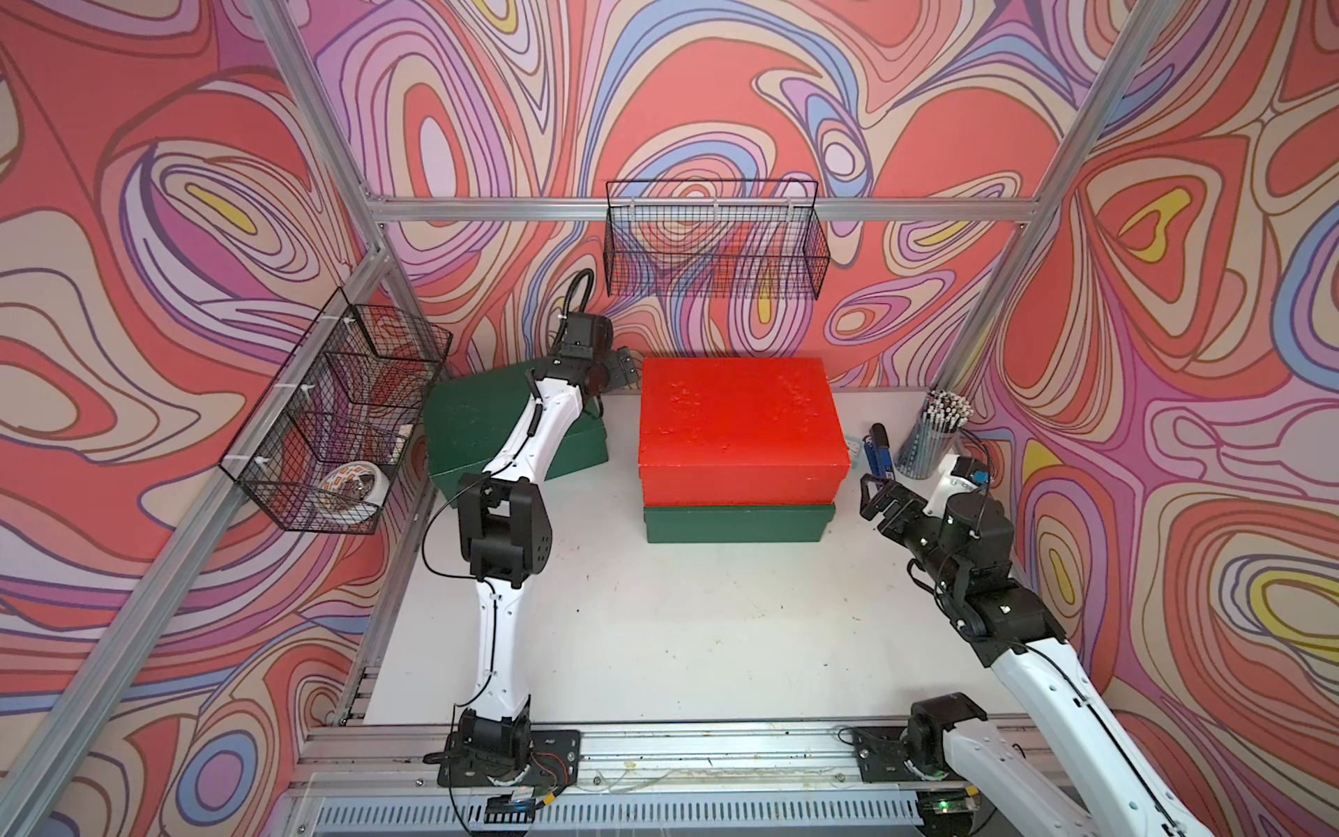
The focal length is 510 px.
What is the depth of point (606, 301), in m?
1.079
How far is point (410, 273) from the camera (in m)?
1.014
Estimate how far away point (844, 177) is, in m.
0.899
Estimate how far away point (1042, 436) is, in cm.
92.1
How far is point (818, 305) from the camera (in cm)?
110.0
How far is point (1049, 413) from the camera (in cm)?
90.6
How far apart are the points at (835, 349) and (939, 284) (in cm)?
24.3
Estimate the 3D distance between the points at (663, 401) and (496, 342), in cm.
49.7
